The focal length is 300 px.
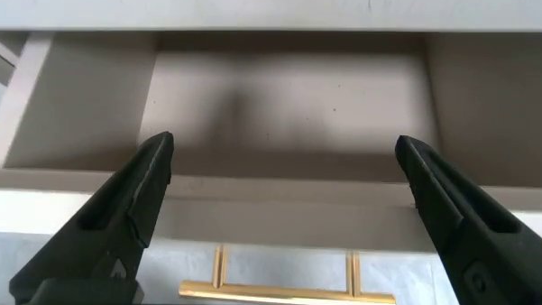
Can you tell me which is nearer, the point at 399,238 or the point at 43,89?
the point at 399,238

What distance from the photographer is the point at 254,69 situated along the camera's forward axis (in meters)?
0.34

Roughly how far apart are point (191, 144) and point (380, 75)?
21.9 cm

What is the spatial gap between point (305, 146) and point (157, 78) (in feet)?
0.59

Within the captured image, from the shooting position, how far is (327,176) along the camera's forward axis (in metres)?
0.29

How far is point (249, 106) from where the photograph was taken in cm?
32.0

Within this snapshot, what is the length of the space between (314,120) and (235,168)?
0.10 m

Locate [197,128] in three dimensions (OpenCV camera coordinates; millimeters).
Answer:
(-76, -25, 305)

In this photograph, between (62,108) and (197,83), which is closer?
(62,108)

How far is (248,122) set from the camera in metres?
0.31

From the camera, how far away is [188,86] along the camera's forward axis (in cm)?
32.4

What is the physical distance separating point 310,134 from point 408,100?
4.48 inches

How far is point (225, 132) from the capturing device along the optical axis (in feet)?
1.01

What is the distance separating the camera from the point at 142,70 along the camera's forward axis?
0.30 meters

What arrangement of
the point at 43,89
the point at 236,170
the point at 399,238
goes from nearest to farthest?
the point at 399,238
the point at 43,89
the point at 236,170

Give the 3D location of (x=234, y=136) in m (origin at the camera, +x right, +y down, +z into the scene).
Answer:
(-0.039, -0.017, 0.308)

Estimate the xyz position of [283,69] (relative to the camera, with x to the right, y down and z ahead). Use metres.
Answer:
(0.014, -0.094, 0.337)

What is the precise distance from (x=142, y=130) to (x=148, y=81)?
0.182ft

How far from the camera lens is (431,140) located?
0.986 ft

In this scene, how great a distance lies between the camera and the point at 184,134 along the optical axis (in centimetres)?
30.2

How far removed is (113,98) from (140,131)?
54mm

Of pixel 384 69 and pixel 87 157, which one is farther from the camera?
pixel 384 69

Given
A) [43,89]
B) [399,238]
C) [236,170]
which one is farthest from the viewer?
[236,170]
